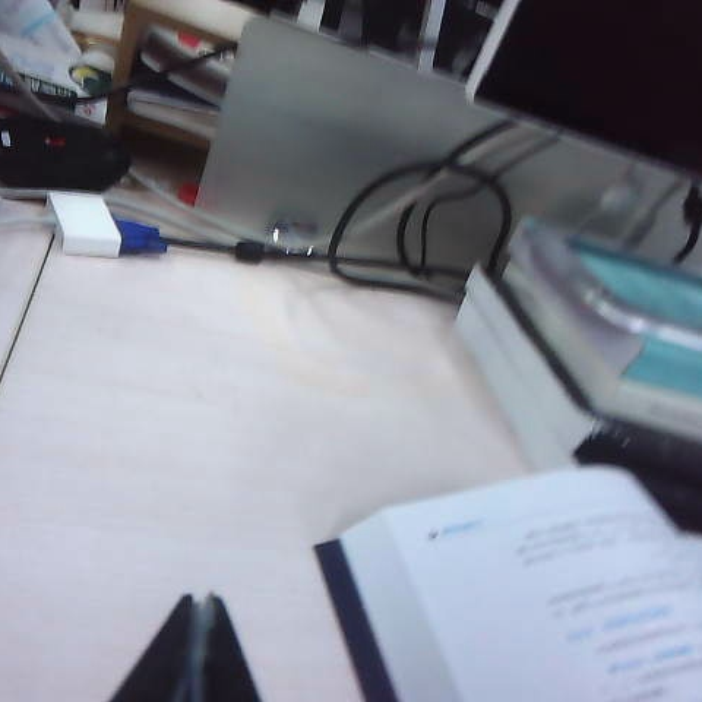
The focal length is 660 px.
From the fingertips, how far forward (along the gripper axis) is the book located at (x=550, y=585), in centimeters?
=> Estimated 12.9 cm.
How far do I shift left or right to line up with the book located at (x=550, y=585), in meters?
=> 0.125 m to the right to line up with the book located at (x=550, y=585).
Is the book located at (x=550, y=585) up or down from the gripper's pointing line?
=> In the gripper's frame, the vertical direction toward the book located at (x=550, y=585) is down.
